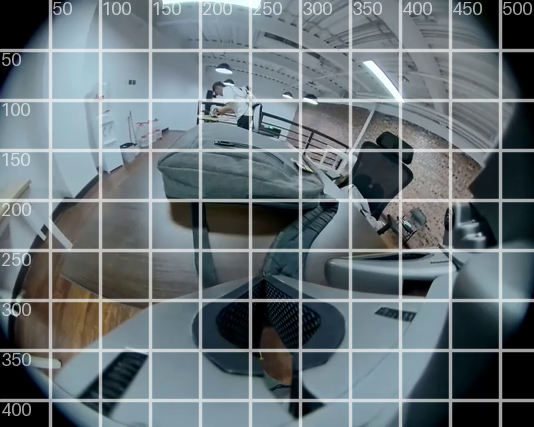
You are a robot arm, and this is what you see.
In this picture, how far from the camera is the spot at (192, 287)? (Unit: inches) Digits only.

6.1

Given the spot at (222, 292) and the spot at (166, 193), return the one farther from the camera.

spot at (166, 193)

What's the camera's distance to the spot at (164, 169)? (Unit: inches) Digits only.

8.3

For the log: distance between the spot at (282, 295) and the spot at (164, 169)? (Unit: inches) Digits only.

11.6

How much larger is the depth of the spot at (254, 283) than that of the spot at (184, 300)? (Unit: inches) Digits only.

1.2

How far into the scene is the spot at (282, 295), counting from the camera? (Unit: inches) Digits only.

3.1

